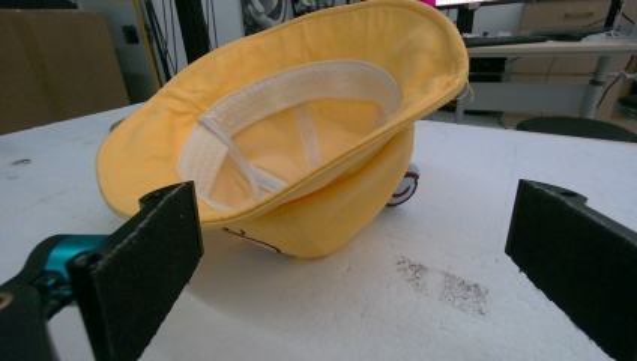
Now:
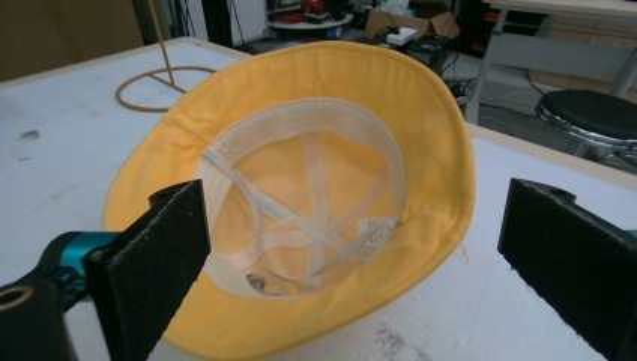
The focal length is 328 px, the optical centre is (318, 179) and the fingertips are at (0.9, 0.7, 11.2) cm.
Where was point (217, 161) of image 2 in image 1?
[212, 127]
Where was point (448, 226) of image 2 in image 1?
[448, 79]
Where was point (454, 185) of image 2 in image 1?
[445, 58]
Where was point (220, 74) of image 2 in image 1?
[212, 54]
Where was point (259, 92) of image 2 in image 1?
[250, 67]
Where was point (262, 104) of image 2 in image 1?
[254, 77]
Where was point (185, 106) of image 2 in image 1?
[180, 81]
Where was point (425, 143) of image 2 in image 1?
[412, 47]
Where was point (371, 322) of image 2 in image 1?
[388, 257]
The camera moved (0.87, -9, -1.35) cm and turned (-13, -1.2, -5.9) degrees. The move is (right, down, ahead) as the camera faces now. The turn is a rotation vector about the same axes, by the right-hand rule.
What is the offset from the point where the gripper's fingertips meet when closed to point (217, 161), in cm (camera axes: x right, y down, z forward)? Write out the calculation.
Match in image 1: (212, 127)
Lens distortion: small
Corrected for the turn = (212, 127) rotated by (13, 1.2, 5.9) degrees = (223, 36)
Disparity in y = 36 − 161 = -125 px
Pixels from centre = 36 − 179 = -143 px
Depth = (focal length × move down − pixels from centre × move ahead) ÷ disparity = (328 × (-9) − (-143) × (-1.35)) ÷ (-125) = (-2952 − 193.05) ÷ (-125) = -3145.05 ÷ (-125) = 25.2 cm
Right of the camera = (x − centre x) × depth ÷ focal length = (217 − 318) × 25.2 ÷ 328 = -7.8 cm
Down from the camera = (y − centre y) × depth ÷ focal length = (161 − 179) × 25.2 ÷ 328 = -1.4 cm
Offset = (right, down, depth) − fingertips = (-7.8, -1.4, 25.2) − (0.9, 0.7, 11.2) = (-8.7, -2.1, 14.0) cm
Between the fingers? no
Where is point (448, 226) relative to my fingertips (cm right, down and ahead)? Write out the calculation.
Match in image 1: (448, 79)
Lens distortion: small
Corrected for the turn = (448, 79) rotated by (13, 1.2, 5.9) degrees = (484, 5)
Disparity in y = 5 − 226 = -221 px
Pixels from centre = 5 − 179 = -174 px
Depth = (focal length × move down − pixels from centre × move ahead) ÷ disparity = (328 × (-9) − (-174) × (-1.35)) ÷ (-221) = (-2952 − 234.9) ÷ (-221) = -3186.9 ÷ (-221) = 14.4 cm
Right of the camera = (x − centre x) × depth ÷ focal length = (448 − 318) × 14.4 ÷ 328 = 5.7 cm
Down from the camera = (y − centre y) × depth ÷ focal length = (226 − 179) × 14.4 ÷ 328 = 2.1 cm
Offset = (right, down, depth) − fingertips = (5.7, 2.1, 14.4) − (0.9, 0.7, 11.2) = (4.8, 1.4, 3.2) cm
Between the fingers? no
